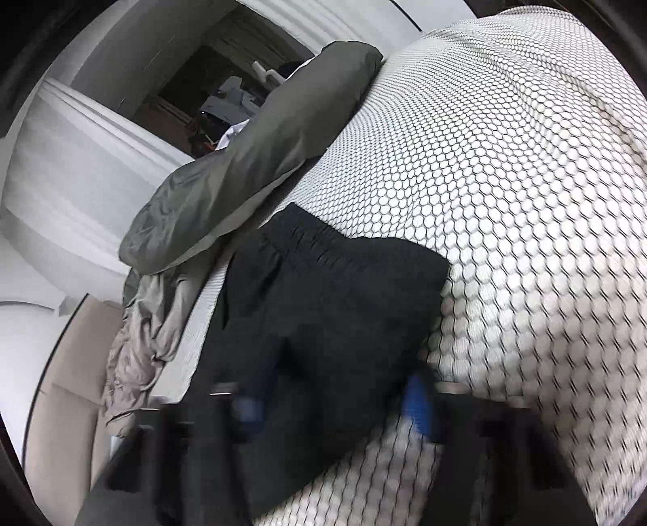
Q: The point at column 369, row 96 or the point at column 137, row 398: which one is nearer the camera? Answer in JSON.
A: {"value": "point at column 369, row 96"}
Q: Between the point at column 210, row 102 and the point at column 320, row 102, which is nearer the lens? Answer in JSON.
A: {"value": "point at column 320, row 102"}
Q: In this image, is the point at column 275, row 268 over 20 inches away from the camera? Answer in JSON.
A: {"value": false}
Q: Which is further off, the point at column 149, row 223 or the point at column 239, row 158? Answer in JSON.
A: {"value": "point at column 149, row 223"}
Q: What is the distance between the point at column 137, row 398 and the point at column 320, row 102, measured point to point in inches? Answer in JSON.
A: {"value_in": 51.6}
